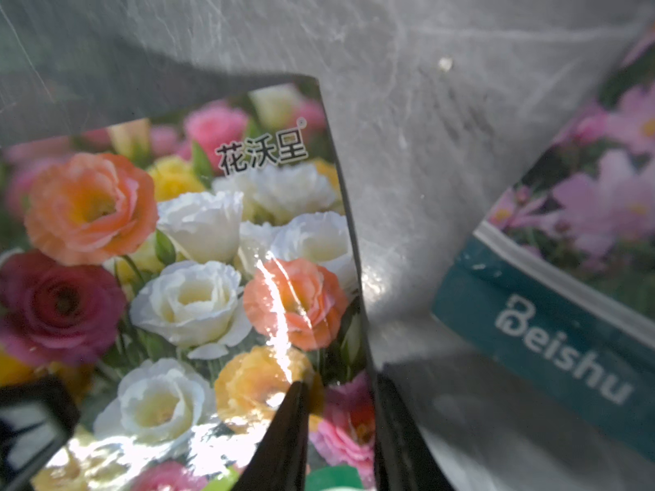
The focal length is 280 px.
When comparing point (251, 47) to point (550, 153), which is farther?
point (251, 47)

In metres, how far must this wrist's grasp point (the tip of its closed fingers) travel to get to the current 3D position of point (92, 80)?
0.159

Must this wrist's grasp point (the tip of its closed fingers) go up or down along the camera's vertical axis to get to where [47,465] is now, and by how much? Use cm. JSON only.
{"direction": "down", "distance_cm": 1.9}

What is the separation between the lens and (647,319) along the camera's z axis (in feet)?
0.162

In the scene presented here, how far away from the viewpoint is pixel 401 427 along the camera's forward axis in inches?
2.86

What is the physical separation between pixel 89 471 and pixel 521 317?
5.36 inches

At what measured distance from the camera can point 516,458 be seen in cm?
7.6

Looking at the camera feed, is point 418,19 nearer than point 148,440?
Yes

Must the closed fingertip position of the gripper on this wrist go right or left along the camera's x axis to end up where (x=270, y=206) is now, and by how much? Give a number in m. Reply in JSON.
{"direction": "left", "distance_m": 0.019}

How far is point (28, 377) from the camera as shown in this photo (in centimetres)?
9.0

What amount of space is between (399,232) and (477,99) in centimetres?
3.4

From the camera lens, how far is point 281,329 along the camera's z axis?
0.083 meters

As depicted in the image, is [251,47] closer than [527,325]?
No

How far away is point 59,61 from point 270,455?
181 mm

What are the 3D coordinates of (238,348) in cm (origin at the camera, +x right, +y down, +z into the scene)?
(-2.7, 3.0, 8.6)

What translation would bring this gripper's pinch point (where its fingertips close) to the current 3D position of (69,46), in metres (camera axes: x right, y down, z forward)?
(-0.118, -0.131, 0.027)

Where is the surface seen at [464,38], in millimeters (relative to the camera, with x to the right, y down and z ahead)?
(31, -43, 60)

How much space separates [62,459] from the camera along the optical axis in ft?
0.311

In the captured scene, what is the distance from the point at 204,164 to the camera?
0.083 metres

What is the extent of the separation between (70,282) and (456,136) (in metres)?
0.120

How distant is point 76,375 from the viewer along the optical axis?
0.300ft

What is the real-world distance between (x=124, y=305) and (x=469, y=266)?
0.334 feet

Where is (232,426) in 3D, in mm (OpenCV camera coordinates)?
(-30, 53, 88)

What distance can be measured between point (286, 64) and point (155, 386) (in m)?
0.102

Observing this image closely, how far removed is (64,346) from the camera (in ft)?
0.296
